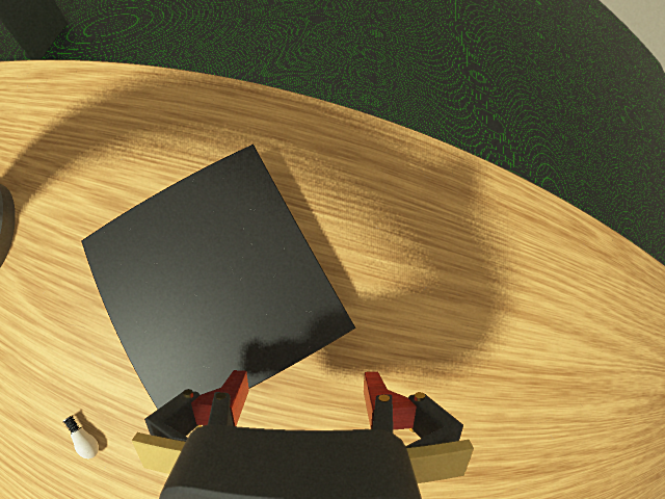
How far do you reckon the spot at pixel (x=435, y=266) is from the box at (x=213, y=282)? Round it.
16 centimeters.
Does the box at (x=213, y=282) sit beyond the 30 centimeters mark from the camera?
Nope.
Depth to the bulb at (x=81, y=439), please. Round it.
15 centimeters.
please estimate depth for the spot at pixel (x=575, y=150)
Round it.
142 centimeters.
Could you work out the distance between the bulb at (x=81, y=439) and the spot at pixel (x=437, y=212)? Round it.
32 centimeters.
Estimate depth: the spot at pixel (x=435, y=266). Round it.
23 centimeters.
What's the distance from my viewpoint to the spot at pixel (x=187, y=178)? Round it.
18 centimeters.
Along the viewing direction, how far away is the spot at pixel (x=437, y=212)? Round it.
24 centimeters.
